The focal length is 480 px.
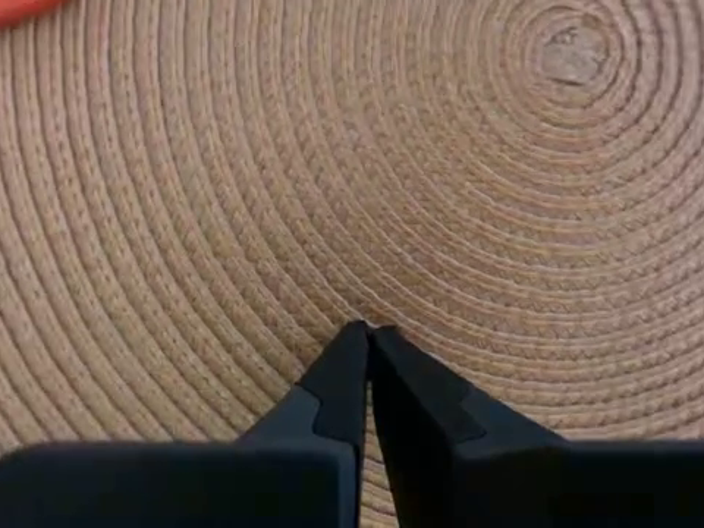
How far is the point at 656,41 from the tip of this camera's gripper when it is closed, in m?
0.095

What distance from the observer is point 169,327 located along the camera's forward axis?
3.71 inches

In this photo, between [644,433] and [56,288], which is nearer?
[56,288]

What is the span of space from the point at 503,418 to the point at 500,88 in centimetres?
7.4

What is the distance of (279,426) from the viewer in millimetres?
61

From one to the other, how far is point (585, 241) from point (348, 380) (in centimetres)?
6.7

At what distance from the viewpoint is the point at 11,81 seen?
0.090 meters

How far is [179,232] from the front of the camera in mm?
95

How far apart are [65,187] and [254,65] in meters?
0.045

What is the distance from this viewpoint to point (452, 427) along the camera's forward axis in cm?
6.3

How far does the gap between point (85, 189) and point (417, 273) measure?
0.070 meters

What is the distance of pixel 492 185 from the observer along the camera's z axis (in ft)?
0.347

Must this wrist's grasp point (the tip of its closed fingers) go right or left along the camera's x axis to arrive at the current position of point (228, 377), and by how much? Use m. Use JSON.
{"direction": "left", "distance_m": 0.030}

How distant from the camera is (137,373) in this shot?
9.3 centimetres

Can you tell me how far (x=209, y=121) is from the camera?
96 mm

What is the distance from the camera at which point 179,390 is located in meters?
0.095

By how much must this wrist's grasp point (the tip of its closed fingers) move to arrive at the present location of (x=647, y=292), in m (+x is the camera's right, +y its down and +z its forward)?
(0.062, -0.014, 0.001)

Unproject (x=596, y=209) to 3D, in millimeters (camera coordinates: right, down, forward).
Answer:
(55, -12, 109)

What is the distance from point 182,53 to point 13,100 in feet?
0.113

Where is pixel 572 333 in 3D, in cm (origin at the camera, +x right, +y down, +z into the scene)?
(4.9, 1.6, 10.8)

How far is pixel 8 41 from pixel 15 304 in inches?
2.06

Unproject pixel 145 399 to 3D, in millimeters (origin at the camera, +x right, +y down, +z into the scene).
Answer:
(-42, 28, 94)
